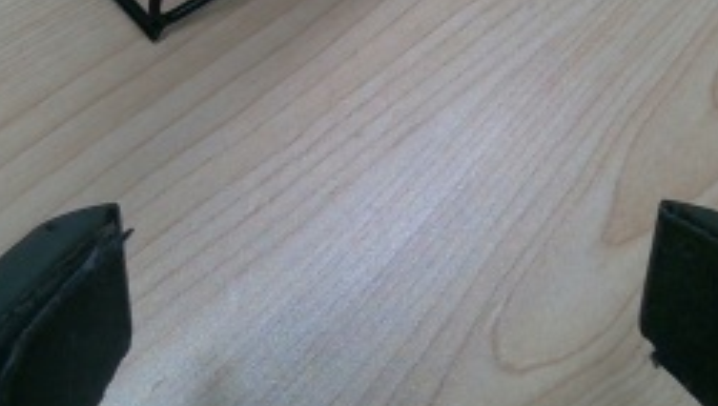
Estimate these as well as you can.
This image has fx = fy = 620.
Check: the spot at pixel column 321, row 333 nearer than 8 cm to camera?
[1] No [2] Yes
[1] No
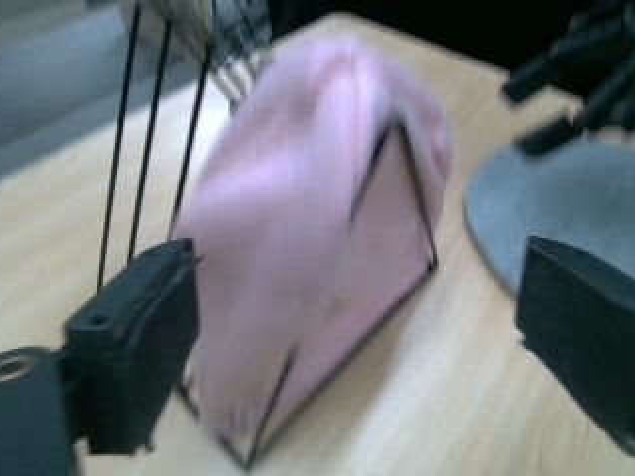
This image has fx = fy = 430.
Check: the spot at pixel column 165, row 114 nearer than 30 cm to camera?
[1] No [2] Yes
[1] No
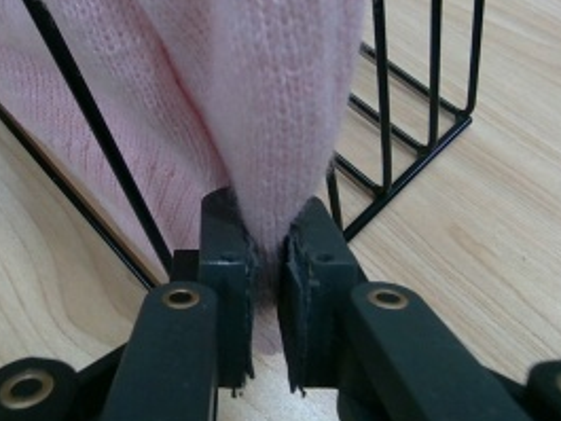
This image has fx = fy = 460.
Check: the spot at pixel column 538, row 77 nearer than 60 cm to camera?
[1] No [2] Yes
[2] Yes
